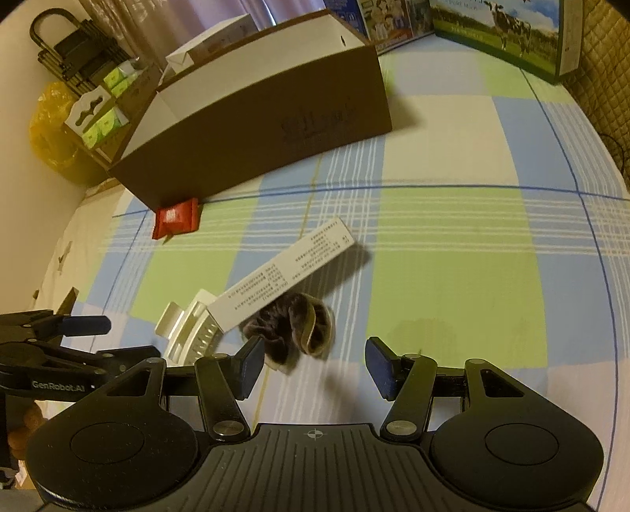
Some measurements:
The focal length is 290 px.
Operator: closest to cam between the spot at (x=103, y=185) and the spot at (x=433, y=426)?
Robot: The spot at (x=433, y=426) is closest.
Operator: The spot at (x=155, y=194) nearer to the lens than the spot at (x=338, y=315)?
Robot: no
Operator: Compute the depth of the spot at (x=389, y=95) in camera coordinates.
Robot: Around 36.9 cm.
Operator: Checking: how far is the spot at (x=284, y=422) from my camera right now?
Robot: About 20.5 cm.
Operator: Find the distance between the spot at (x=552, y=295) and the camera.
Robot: The camera is 18.1 cm from the spot at (x=552, y=295).
